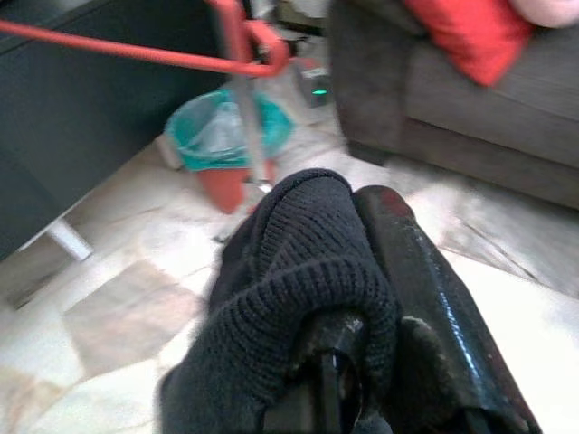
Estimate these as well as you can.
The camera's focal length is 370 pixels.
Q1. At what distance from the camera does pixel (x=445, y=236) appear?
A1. About 0.929 meters.

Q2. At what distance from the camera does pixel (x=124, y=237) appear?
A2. About 1.022 meters.

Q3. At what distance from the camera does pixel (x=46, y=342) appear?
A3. About 0.851 meters.

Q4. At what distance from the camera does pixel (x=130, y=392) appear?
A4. About 0.766 meters.

